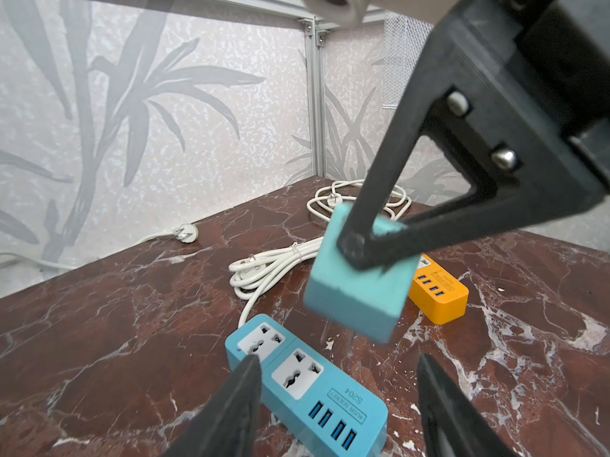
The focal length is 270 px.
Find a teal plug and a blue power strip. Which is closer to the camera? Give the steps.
Teal plug: at (360, 298), depth ~ 10.8 cm
Blue power strip: at (331, 413), depth ~ 20.8 cm
Depths: 10.8 < 20.8
Answer: teal plug
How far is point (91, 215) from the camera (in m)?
0.45
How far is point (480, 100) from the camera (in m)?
0.08
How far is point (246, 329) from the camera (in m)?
0.28
